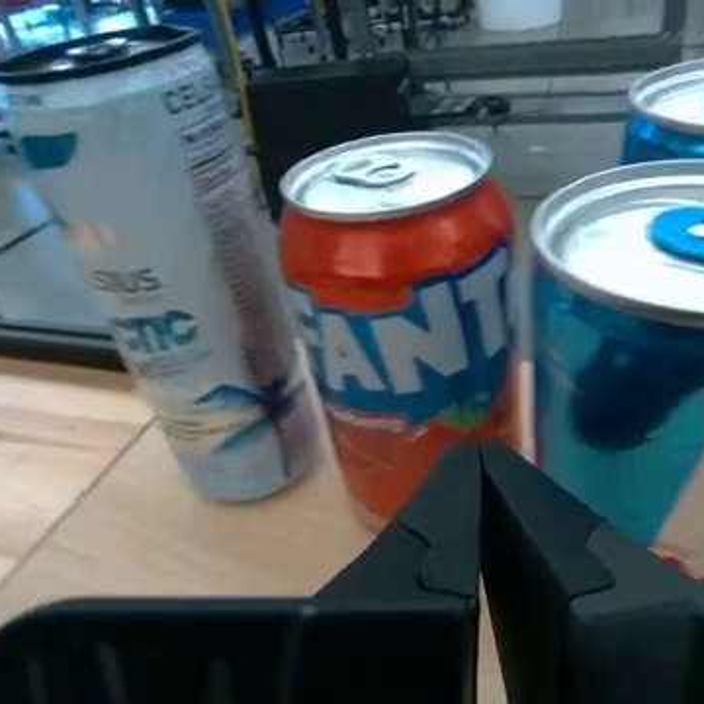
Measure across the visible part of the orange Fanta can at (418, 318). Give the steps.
Real size ≈ 5.6 cm
Edges: (311, 351), (510, 291)
Size in the image = √((510 - 311)² + (351 - 291)²) = 208 px
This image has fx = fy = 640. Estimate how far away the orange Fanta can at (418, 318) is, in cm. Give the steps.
Depth = focal length × real size / size in the image = 640 × 5.6 / 208 = 17.2 cm
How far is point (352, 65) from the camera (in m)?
2.305
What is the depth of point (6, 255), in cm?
275.2
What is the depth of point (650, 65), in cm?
230.4
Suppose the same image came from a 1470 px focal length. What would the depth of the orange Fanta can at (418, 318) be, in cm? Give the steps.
Depth = focal length × real size / size in the image = 1470 × 5.6 / 208 = 39.6 cm
